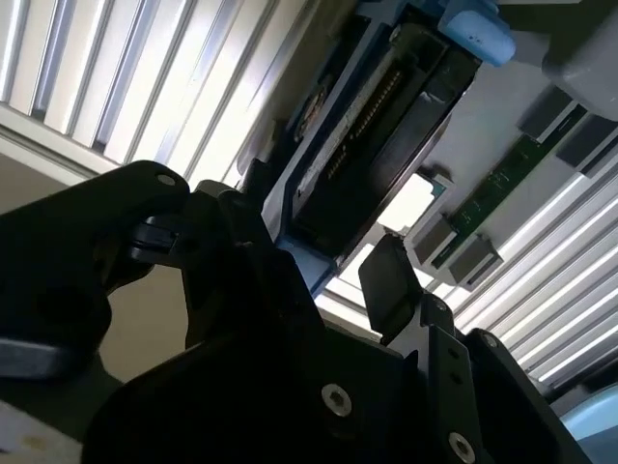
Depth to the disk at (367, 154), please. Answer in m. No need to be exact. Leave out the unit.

0.10

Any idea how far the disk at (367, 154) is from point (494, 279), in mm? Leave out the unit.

267

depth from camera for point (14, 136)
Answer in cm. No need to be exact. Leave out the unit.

27

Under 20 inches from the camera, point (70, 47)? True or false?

true

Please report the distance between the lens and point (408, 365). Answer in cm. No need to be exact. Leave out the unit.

9

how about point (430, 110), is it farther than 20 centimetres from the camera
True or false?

false

